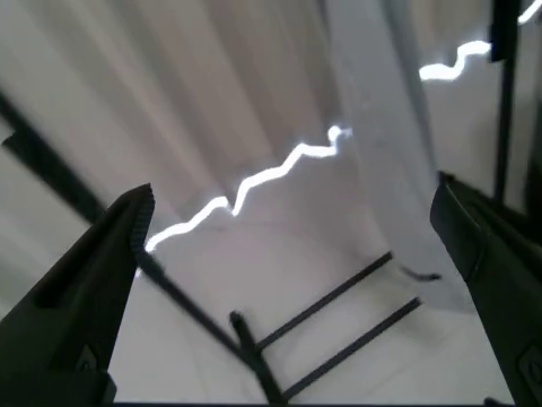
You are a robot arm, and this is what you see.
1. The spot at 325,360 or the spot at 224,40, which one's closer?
In the depth comparison of the spot at 224,40 and the spot at 325,360, the closer one is the spot at 325,360.
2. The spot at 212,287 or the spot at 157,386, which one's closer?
In the depth comparison of the spot at 157,386 and the spot at 212,287, the closer one is the spot at 157,386.
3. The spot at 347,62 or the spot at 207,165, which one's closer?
In the depth comparison of the spot at 207,165 and the spot at 347,62, the closer one is the spot at 347,62.
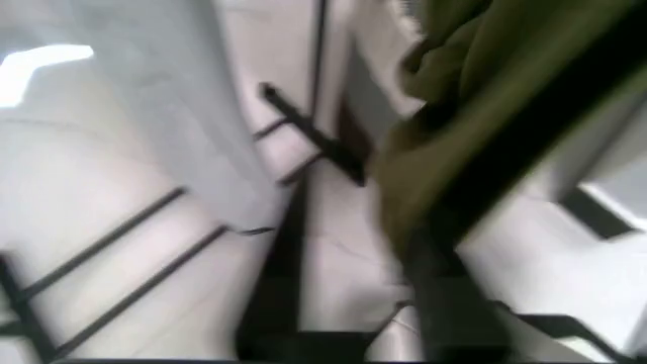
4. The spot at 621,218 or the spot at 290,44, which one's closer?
In the depth comparison of the spot at 290,44 and the spot at 621,218, the closer one is the spot at 621,218.
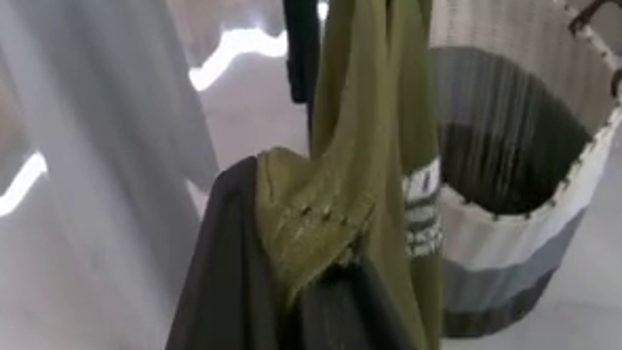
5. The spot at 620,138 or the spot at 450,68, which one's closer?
In the depth comparison of the spot at 450,68 and the spot at 620,138, the closer one is the spot at 450,68.
